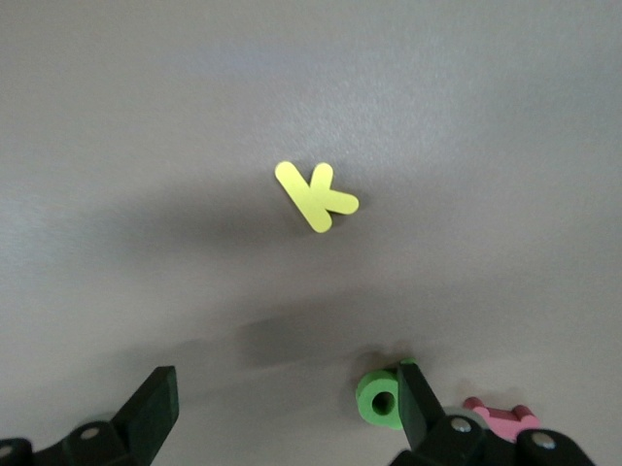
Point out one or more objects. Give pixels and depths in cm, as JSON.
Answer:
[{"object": "pink letter", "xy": [500, 417], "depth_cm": 17.0}]

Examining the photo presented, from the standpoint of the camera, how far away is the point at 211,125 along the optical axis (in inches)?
6.23

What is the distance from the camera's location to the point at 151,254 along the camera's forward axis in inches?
6.56

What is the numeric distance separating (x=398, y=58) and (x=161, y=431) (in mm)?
169

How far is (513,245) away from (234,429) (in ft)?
0.508

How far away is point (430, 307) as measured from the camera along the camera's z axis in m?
0.169

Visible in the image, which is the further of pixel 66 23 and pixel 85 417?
pixel 85 417

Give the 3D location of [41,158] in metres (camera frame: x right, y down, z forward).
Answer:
(-0.118, -0.033, 0.161)

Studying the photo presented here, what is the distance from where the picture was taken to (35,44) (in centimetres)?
15.4

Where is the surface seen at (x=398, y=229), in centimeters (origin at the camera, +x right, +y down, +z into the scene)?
(3.7, -0.2, 16.4)

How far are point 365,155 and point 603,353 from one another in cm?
14.2

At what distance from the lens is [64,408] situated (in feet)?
0.585

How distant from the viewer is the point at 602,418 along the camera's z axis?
176 millimetres

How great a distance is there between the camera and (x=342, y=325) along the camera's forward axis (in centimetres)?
17.1

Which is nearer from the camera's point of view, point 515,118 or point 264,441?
point 515,118

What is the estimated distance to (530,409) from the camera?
0.176 metres

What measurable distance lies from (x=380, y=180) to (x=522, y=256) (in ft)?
0.236

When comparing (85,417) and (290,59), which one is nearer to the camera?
(290,59)
